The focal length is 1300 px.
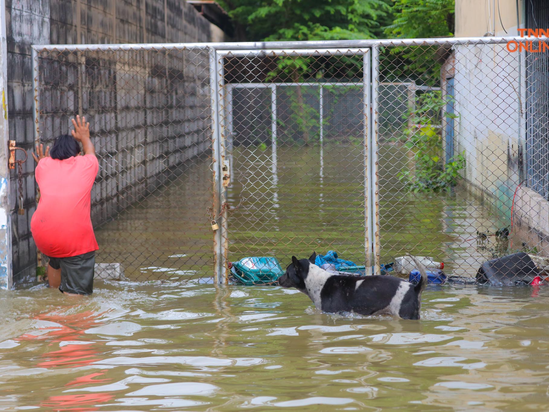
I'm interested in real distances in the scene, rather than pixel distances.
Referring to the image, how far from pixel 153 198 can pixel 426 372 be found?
16.4 metres

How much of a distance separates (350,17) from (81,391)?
43.3 m

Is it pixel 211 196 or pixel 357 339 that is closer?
pixel 357 339

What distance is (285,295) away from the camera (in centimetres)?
1175

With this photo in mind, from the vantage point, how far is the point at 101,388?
7.16 m

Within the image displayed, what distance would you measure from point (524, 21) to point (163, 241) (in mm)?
5282

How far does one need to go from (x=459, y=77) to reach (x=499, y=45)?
24.5 ft

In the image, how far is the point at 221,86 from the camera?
11721mm

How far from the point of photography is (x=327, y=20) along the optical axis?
5099 cm

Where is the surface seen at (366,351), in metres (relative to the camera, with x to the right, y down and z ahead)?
(0.58, 0.92, 8.26)

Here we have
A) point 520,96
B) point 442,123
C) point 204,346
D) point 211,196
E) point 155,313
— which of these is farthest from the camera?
point 442,123

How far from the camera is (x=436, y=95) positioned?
89.1 ft

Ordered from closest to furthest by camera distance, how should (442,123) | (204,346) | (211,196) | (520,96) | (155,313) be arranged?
(204,346) → (155,313) → (520,96) → (211,196) → (442,123)

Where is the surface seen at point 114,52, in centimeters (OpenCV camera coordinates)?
(-255, -244, 2065)

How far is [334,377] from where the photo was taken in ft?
24.0

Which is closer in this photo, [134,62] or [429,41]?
[429,41]

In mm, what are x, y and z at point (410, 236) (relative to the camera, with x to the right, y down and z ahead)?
(1722, 389, 16414)

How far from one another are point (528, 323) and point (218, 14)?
43773mm

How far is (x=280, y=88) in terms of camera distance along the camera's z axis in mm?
45968

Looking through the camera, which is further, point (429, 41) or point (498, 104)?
point (498, 104)

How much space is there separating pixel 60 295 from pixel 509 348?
4626 millimetres

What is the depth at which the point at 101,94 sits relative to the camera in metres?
19.4

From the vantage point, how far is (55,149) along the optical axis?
428 inches
